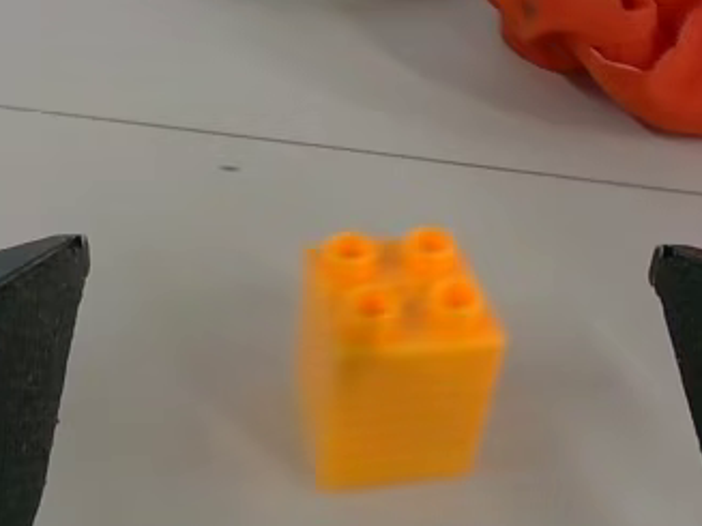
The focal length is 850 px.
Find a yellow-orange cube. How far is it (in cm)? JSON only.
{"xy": [404, 342], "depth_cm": 15.7}
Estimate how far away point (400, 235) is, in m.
0.246
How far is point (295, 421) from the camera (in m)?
0.184
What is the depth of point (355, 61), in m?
0.344
